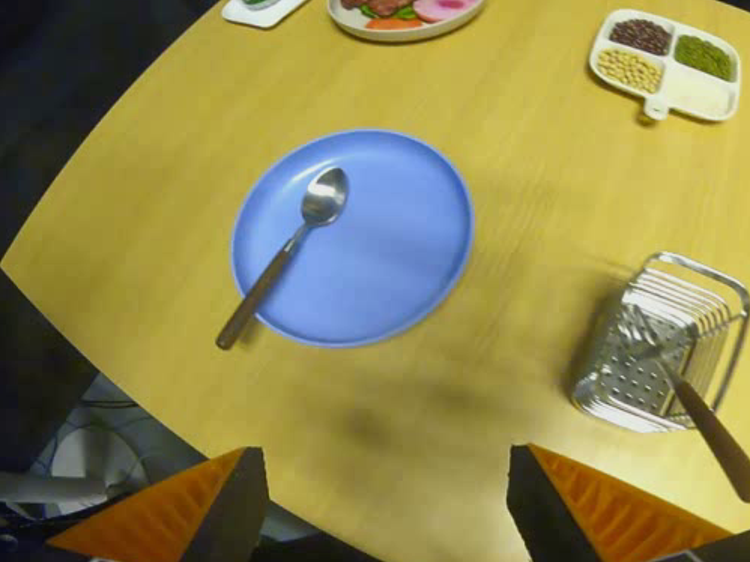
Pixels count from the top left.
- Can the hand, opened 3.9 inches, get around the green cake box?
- There isn't a green cake box in this view.
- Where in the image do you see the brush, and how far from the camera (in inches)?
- No brush in view, so I can't say.
- is there a spoon here
- yep
